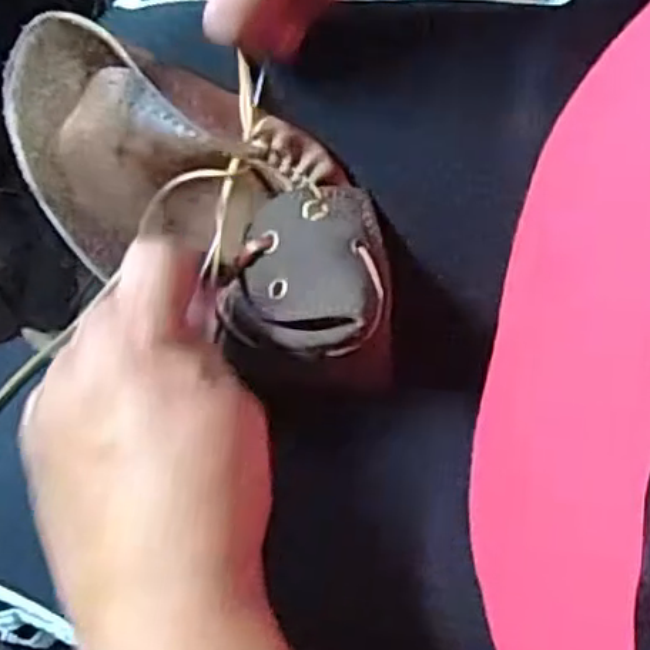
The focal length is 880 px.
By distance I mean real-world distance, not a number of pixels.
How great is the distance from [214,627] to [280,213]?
0.487 ft

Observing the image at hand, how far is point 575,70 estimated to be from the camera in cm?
34.7

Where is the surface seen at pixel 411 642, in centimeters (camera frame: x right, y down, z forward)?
(3.1, 11.4, 32.3)

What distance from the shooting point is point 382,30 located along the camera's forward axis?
1.148ft

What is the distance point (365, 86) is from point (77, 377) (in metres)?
0.164

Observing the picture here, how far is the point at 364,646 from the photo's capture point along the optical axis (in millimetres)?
318

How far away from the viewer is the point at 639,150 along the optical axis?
245 millimetres

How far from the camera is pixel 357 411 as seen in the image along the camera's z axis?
1.147ft

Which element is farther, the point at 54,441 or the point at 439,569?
the point at 439,569

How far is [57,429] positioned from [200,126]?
0.120 m

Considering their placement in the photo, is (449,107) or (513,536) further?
(449,107)

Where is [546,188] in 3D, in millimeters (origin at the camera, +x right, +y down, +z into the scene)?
(73, -45, 289)

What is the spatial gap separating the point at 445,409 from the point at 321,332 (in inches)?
3.21

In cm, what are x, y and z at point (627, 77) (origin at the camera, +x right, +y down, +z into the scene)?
(9.3, -7.6, 26.6)

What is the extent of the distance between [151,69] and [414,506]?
0.191m

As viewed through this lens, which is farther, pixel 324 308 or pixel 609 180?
pixel 324 308

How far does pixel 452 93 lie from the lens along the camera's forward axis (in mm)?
351

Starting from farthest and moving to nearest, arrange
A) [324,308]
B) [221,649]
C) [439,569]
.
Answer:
[439,569] > [324,308] > [221,649]

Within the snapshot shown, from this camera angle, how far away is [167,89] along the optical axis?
315mm

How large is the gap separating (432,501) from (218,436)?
0.383 ft

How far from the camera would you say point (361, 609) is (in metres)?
0.325

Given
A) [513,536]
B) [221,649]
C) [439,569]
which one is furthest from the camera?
[439,569]

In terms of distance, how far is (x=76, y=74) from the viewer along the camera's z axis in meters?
0.338
